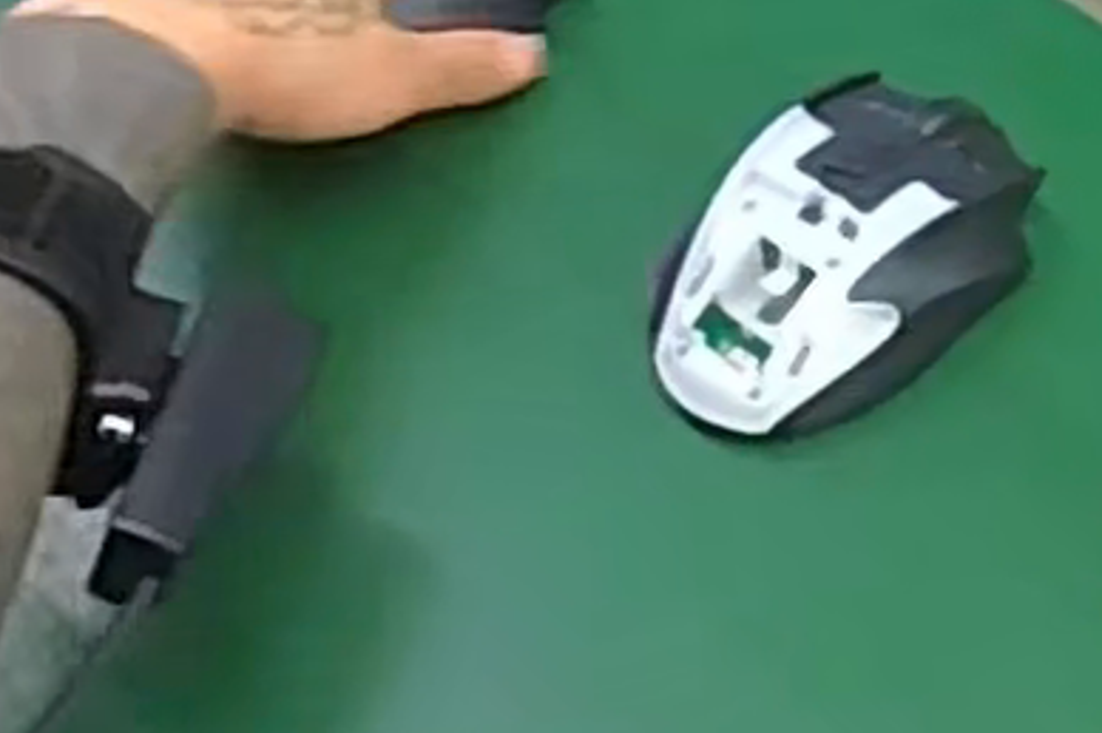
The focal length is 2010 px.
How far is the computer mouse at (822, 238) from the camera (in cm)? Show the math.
Edges: (672, 407), (989, 117)
Actual span: about 11.2 cm
Span in the image = sqrt((989 - 672)^2 + (407 - 117)^2) = 430 px
Depth = focal length * actual span / span in the image = 2010 * 11.2 / 430 = 52.4 cm
